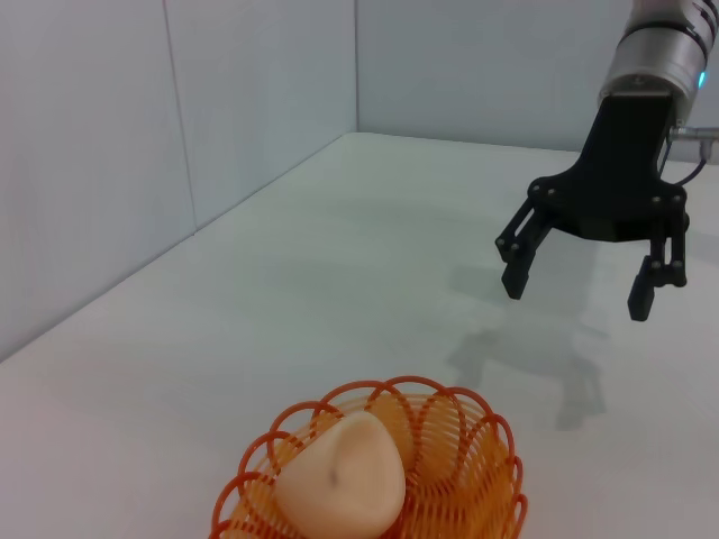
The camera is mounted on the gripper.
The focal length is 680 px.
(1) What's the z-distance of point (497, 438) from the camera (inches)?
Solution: 15.4 in
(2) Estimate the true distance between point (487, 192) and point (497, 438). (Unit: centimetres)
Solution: 40.6 cm
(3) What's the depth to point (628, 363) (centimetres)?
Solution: 47.0 cm
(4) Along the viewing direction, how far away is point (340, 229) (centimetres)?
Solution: 66.9 cm
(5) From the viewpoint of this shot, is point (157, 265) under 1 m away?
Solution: yes
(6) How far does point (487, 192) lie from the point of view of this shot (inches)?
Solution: 29.4 in
